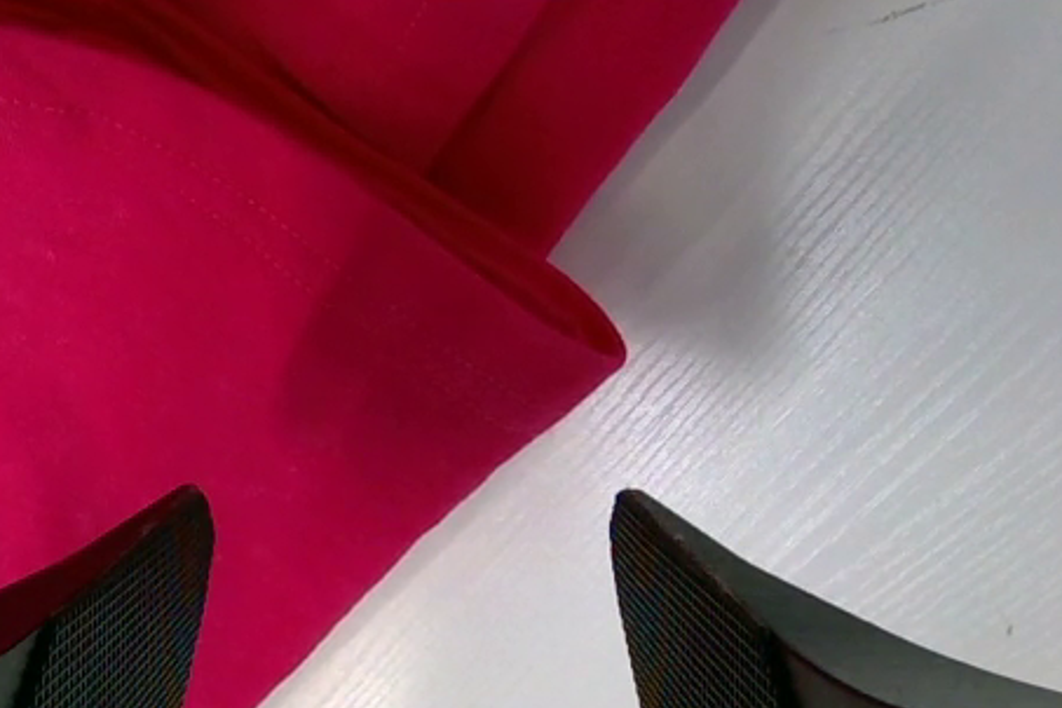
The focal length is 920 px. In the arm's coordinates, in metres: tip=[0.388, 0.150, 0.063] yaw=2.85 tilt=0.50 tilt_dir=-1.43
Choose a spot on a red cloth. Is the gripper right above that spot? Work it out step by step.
Red cloth: pixel (134, 172)
Where the gripper would land: (435, 443)
Error right in the image ≈ -0.049 m
Error up in the image ≈ 0.049 m
Image right, in the arm's axes = (cos(yaw), sin(yaw)) = (cos(2.85), sin(2.85)) = (-0.958, 0.287)
Image up, in the arm's axes = (-sin(yaw), cos(yaw)) = (-0.287, -0.958)
Move = error right × image right + error up × image up = -0.049 × (-0.958, 0.287) + 0.049 × (-0.287, -0.958) = (0.033, -0.061) m
New position = tip + move = (0.388, 0.150) + (0.033, -0.061) = (0.421, 0.089) m
Distance to move = √(0.033² + (-0.061)²) = 0.069 m
Lined up (within 0.02 m)? 0.069 ≥ 0.02, so no
